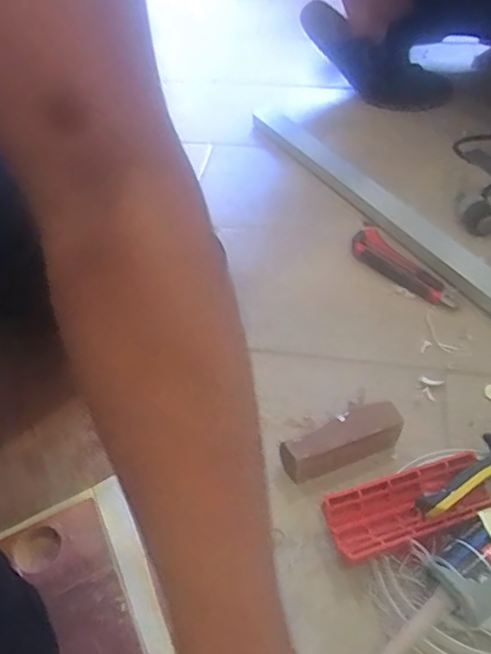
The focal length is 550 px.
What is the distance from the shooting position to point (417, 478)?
447 mm

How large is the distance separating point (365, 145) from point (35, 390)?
676 millimetres

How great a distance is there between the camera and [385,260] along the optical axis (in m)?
0.66

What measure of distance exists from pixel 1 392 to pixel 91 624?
0.26 metres

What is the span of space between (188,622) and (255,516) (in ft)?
0.16

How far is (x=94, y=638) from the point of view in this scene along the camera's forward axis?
38.3 centimetres

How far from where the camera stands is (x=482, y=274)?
23.77 inches

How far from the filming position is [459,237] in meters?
0.68

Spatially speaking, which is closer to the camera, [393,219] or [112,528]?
[112,528]

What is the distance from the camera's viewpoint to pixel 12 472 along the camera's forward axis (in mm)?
493

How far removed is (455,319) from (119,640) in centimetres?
44.9

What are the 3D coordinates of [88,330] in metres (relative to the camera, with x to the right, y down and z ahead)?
(-0.070, 0.002, 0.246)

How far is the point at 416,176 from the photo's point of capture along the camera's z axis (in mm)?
863

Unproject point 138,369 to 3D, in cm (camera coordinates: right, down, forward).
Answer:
(-4.5, 1.8, 23.3)

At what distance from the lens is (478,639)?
38.9 centimetres

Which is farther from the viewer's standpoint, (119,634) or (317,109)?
(317,109)

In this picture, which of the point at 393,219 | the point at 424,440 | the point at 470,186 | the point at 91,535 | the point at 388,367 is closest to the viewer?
the point at 91,535

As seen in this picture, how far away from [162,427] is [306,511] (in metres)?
0.29

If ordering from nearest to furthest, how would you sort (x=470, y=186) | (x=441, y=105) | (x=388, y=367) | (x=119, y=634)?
(x=119, y=634) < (x=388, y=367) < (x=470, y=186) < (x=441, y=105)

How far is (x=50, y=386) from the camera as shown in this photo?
0.56 meters

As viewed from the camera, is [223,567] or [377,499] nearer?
[223,567]

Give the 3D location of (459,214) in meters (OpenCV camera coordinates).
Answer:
(0.281, -0.148, 0.716)

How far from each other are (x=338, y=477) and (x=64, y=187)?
0.38m
